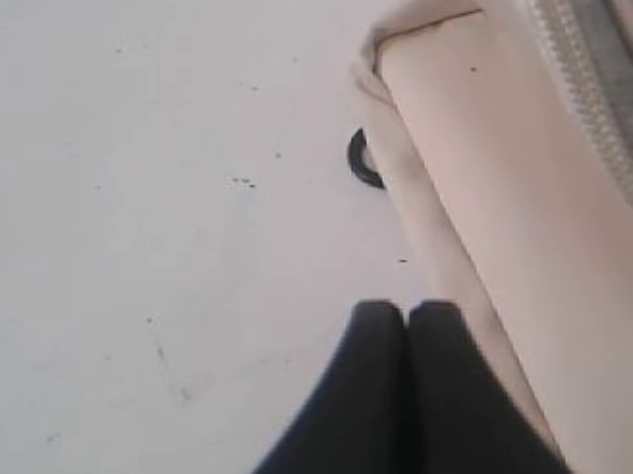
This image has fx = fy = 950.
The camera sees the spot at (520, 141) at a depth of 32 cm.
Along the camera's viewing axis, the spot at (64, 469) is 26 cm out.
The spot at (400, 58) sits 34 cm from the camera.
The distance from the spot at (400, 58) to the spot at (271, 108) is 5 cm.
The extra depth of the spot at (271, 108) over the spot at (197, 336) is 6 cm.
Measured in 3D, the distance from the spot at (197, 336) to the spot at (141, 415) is 3 cm.
